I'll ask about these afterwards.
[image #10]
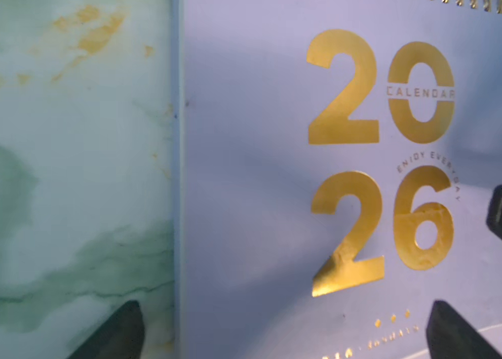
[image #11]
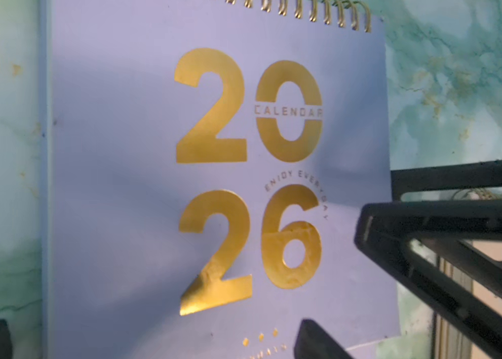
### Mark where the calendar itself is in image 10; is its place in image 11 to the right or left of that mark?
Left

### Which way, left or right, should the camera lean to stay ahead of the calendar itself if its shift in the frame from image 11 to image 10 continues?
Right

